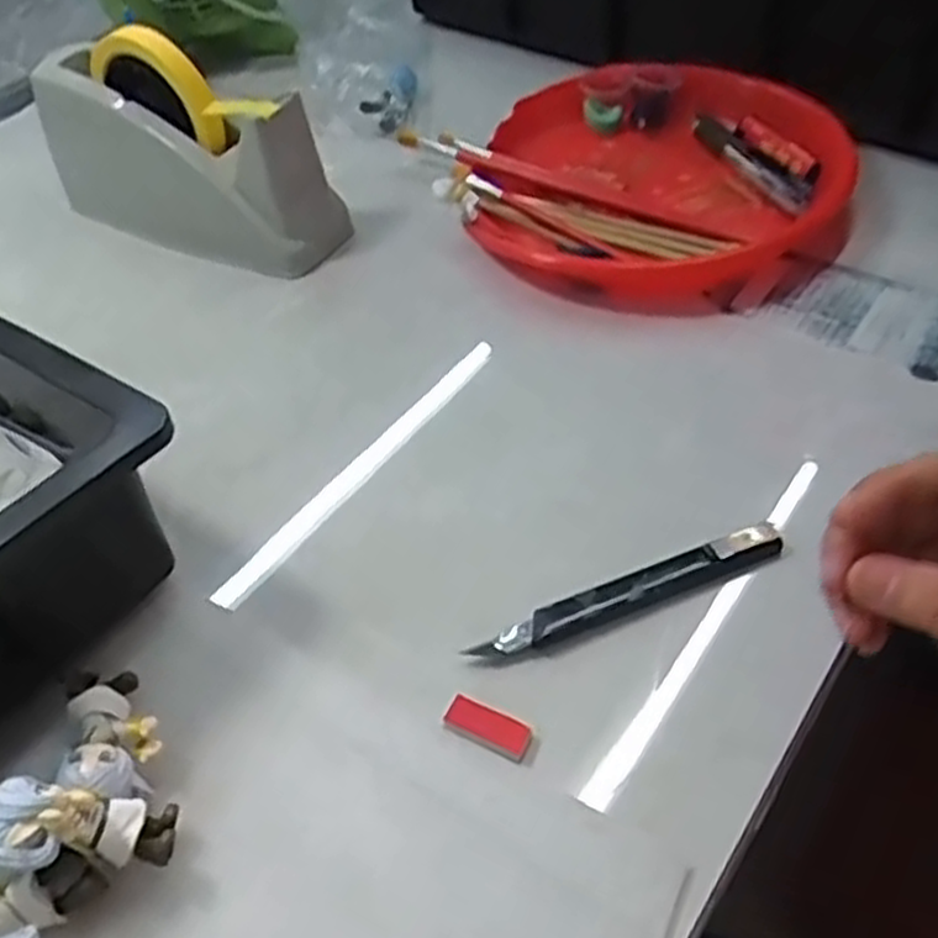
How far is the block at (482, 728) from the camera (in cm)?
37.0
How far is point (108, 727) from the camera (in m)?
0.352
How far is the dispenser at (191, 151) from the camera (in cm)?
62.1
